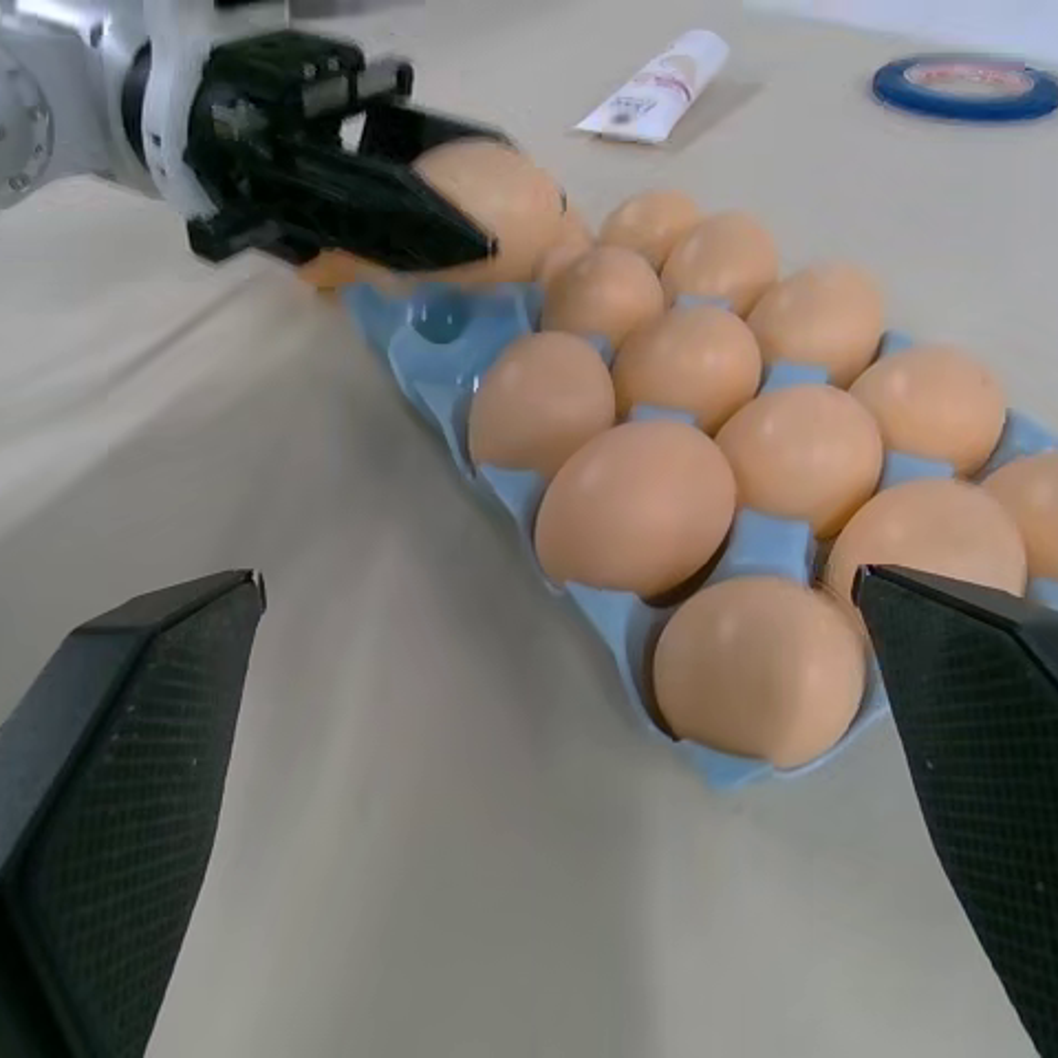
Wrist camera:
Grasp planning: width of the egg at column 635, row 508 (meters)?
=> Approximately 0.045 m.
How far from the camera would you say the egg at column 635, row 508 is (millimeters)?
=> Looks like 205 mm.
